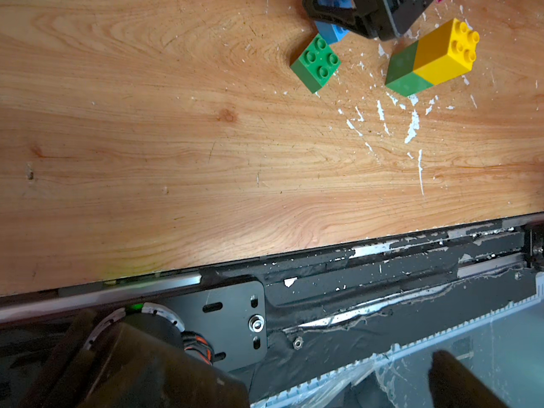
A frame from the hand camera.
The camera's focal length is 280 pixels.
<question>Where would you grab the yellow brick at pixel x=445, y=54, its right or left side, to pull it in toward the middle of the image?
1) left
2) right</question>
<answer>1</answer>
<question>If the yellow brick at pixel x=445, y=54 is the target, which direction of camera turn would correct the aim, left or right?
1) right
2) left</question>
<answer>1</answer>
